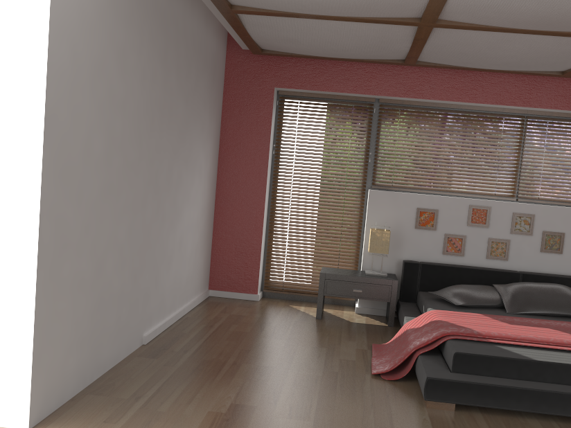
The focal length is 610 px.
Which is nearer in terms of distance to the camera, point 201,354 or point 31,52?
point 31,52

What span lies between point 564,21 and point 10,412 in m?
3.69

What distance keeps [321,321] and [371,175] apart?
160cm

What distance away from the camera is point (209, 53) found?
17.8 feet

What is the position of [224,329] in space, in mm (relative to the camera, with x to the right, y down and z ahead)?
(-482, 920, 4891)

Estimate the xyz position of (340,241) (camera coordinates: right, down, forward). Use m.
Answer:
(0.56, 0.28, 6.16)

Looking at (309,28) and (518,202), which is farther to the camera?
(518,202)

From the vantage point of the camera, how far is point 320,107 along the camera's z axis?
615cm

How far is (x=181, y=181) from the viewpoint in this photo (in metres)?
4.89

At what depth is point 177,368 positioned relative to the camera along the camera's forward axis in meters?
3.84

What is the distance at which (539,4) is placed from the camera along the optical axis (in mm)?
3408

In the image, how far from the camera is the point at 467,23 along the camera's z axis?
413 centimetres

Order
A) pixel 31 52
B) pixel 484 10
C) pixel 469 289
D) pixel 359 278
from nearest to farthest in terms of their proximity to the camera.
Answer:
pixel 31 52
pixel 484 10
pixel 469 289
pixel 359 278

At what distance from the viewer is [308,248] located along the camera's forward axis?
244 inches

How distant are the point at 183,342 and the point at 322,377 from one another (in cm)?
113

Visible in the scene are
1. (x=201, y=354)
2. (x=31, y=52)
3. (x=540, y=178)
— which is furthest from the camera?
(x=540, y=178)

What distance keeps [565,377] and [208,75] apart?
3.70 metres

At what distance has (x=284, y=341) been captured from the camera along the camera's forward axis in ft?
15.3

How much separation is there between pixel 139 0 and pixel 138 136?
0.80m

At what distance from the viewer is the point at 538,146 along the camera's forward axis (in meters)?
5.92

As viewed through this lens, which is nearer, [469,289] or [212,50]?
[469,289]

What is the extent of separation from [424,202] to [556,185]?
4.38 feet

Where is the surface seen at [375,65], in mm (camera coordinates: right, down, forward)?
(857, -1416, 5881)
